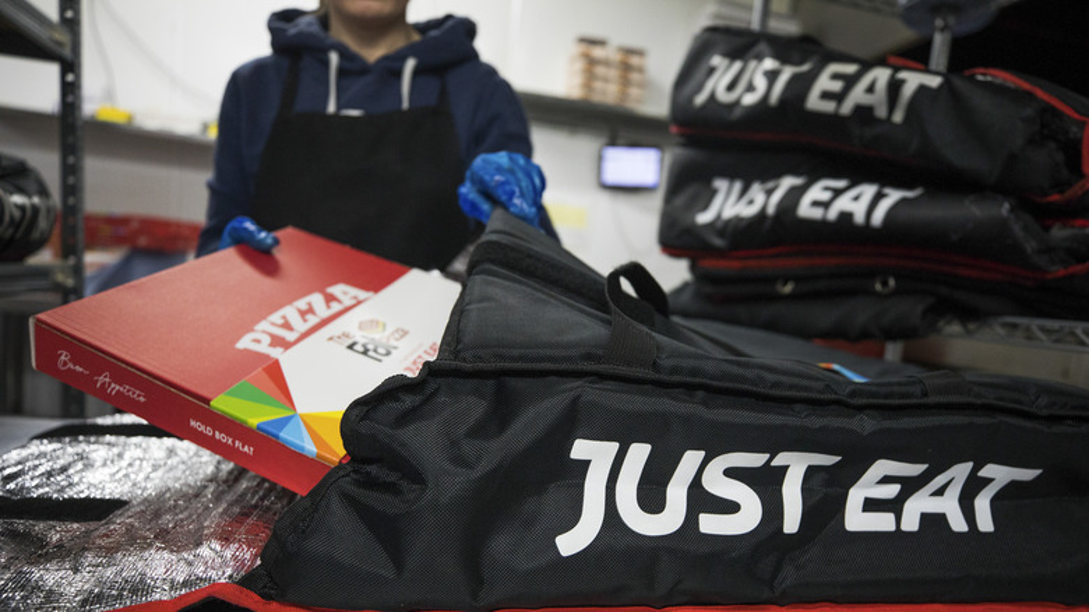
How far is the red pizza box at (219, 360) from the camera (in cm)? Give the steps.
Edges: (37, 314), (346, 460)
Physical size ~ 22.9 cm
Apparent size = sqrt((346 - 37)**2 + (460 - 314)**2) = 342 px
Focal length ~ 580 px
Depth = focal length * physical size / apparent size = 580 * 22.9 / 342 = 38.8 cm
